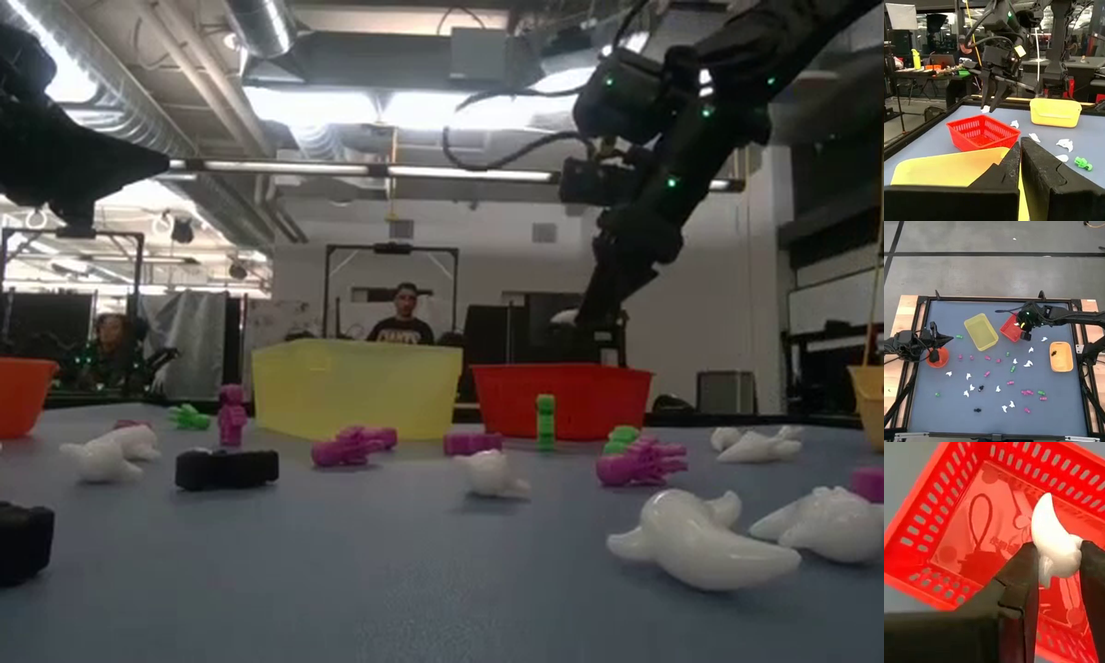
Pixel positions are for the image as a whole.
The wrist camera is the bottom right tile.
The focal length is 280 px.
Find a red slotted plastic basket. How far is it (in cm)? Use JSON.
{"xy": [929, 530], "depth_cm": 17.2}
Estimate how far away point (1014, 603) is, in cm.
6.2
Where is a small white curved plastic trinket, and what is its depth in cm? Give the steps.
Pixel: (1051, 537)
Edges: (1034, 542), (1076, 535)
Size in pixels = sqrt((1076 - 1034)**2 + (542 - 535)**2) = 43 px
True size ~ 1.7 cm
Depth = focal length * true size / size in pixels = 280 * 1.7 / 43 = 11.1 cm
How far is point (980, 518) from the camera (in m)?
0.20
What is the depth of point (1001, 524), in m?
0.20
